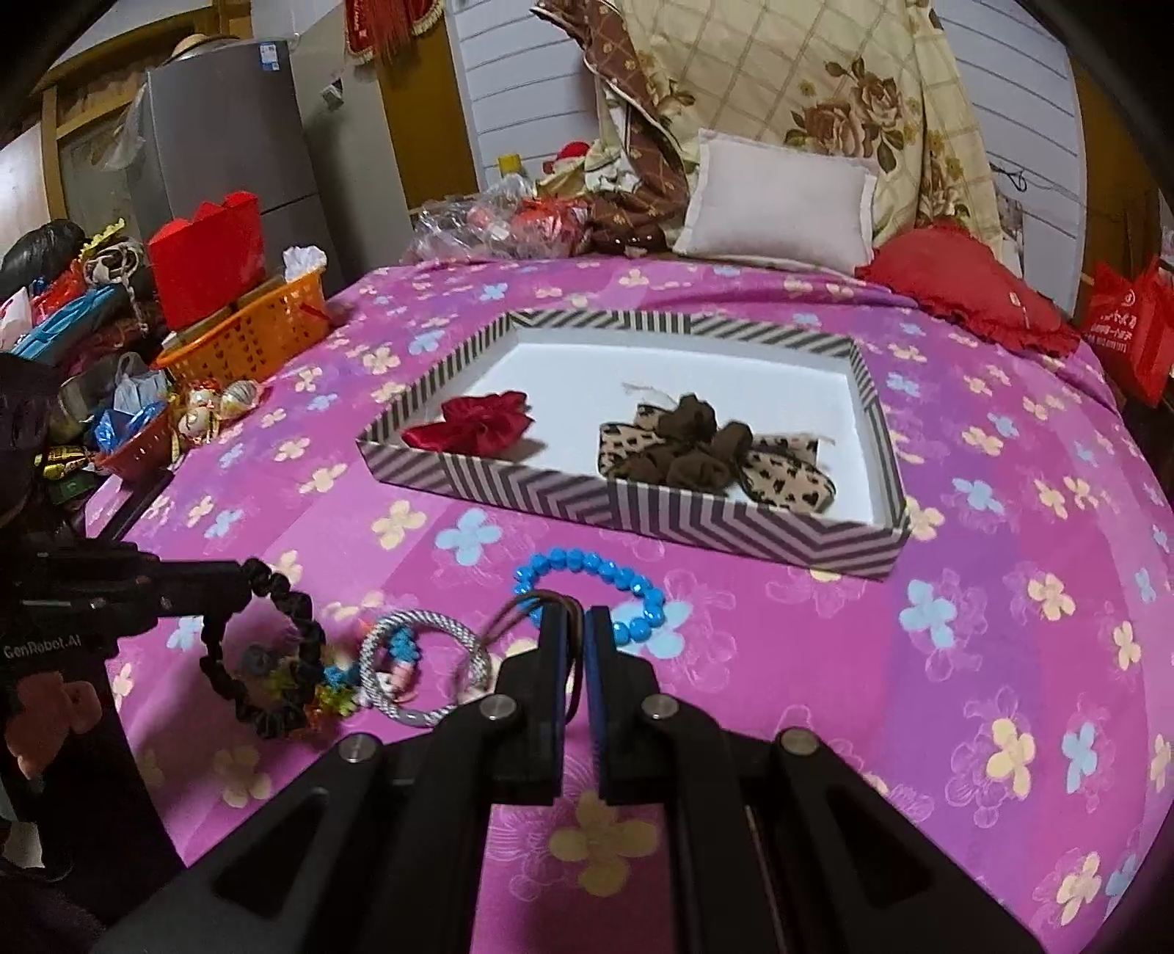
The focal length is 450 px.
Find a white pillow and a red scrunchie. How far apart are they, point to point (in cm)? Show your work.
White pillow: at (778, 199), depth ≈ 66.7 cm
Red scrunchie: at (474, 430), depth ≈ 28.0 cm
Offset across the image ≈ 73.3 cm
Depth offset = 66.7 − 28.0 = 38.7 cm
Total distance = √(offset across the image² + depth offset²) = √(73.3² + 38.7²) = 82.9 cm
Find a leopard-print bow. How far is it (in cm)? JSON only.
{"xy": [709, 452], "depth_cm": 22.4}
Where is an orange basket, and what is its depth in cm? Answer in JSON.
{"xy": [250, 335], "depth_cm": 51.0}
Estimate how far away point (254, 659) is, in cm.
19.5
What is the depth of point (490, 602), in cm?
21.2
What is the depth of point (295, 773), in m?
0.149
